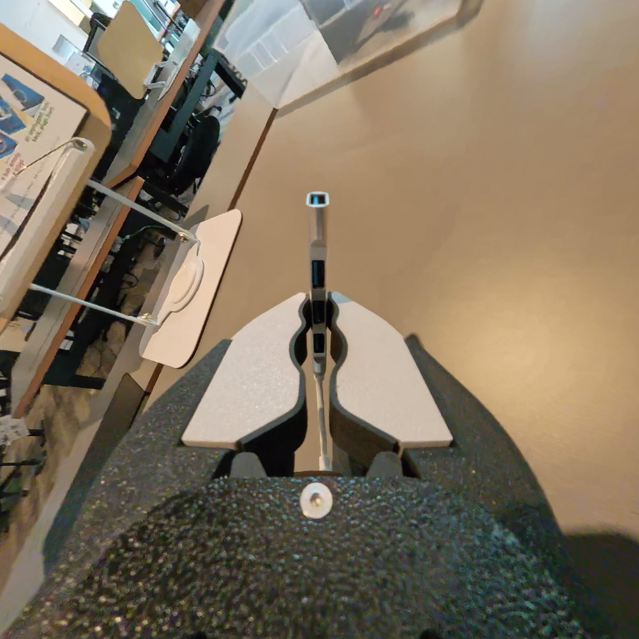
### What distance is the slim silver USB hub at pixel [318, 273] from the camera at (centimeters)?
10.6 cm

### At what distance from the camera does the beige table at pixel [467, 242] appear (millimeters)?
168 mm

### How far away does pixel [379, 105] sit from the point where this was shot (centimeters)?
26.8 cm

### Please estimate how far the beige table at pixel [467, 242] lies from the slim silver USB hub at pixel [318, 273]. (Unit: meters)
0.115 m

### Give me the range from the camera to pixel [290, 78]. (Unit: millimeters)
357 mm

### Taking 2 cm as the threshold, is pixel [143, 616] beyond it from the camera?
yep

